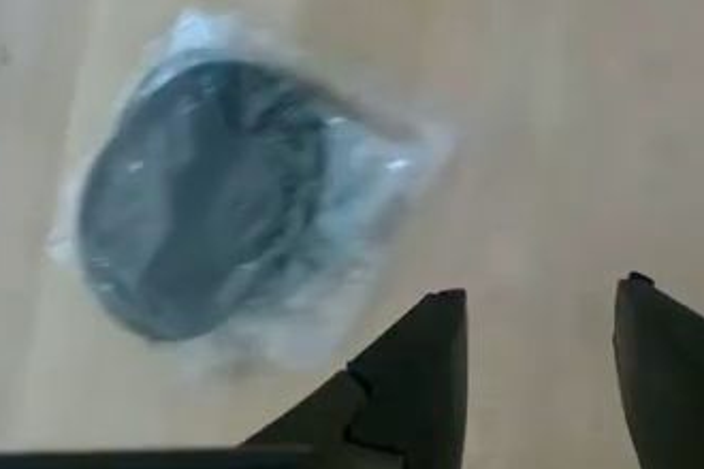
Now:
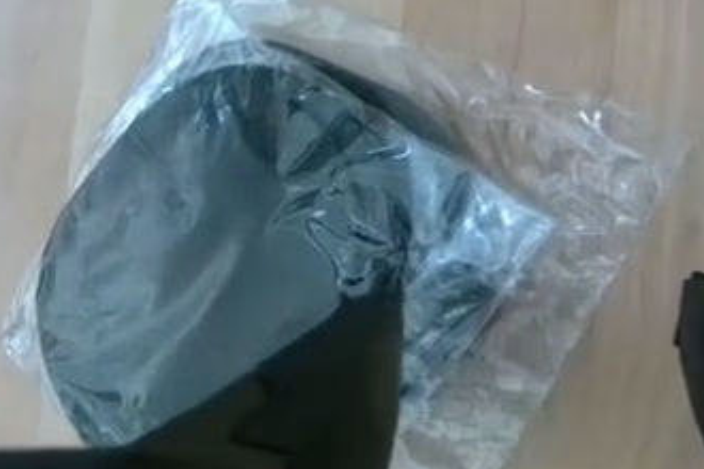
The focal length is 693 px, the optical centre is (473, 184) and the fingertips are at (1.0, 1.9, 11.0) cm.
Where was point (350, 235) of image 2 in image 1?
[286, 169]
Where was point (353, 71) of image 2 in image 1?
[281, 68]
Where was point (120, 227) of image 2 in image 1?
[140, 164]
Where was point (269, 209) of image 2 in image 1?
[236, 152]
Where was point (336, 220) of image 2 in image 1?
[279, 159]
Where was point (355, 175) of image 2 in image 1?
[285, 133]
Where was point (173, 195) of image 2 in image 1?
[176, 143]
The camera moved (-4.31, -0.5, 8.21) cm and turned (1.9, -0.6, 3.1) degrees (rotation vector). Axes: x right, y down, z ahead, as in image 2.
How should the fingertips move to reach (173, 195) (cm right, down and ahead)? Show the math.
Same point in image 1: (176, 143)
Lens distortion: too large to triangulate
Estimated depth: about 14.6 cm
Right of the camera = (x - centre x) * depth / focal length = (173 - 473) * 14.6 / 693 = -6.3 cm
Down from the camera = (y - centre y) * depth / focal length = (195 - 184) * 14.6 / 693 = 0.2 cm
From the fingertips = (right, down, depth) - fingertips = (-6.3, 0.2, 14.6) - (1.0, 1.9, 11.0) = (-7.3, -1.7, 3.6) cm
If I closed now, would that point be between the fingertips? no
